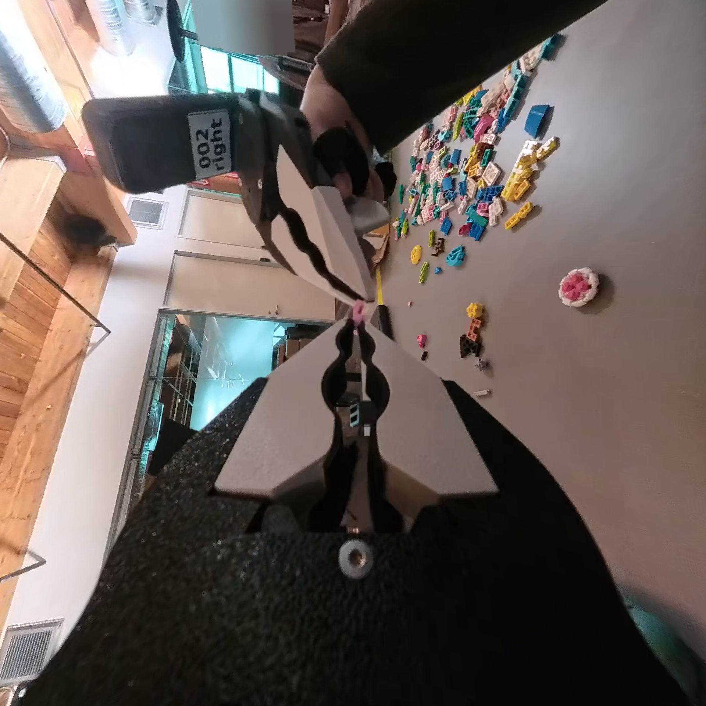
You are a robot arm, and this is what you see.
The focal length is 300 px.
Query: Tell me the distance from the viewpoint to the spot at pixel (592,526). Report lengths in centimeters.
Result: 20.6 centimeters
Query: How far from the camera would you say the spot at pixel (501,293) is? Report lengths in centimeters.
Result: 30.5 centimeters
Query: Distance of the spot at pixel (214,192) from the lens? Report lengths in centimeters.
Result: 487.6 centimeters
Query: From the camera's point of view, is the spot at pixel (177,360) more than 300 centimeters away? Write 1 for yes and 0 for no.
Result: 1
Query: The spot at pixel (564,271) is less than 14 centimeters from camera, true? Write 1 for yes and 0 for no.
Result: 0
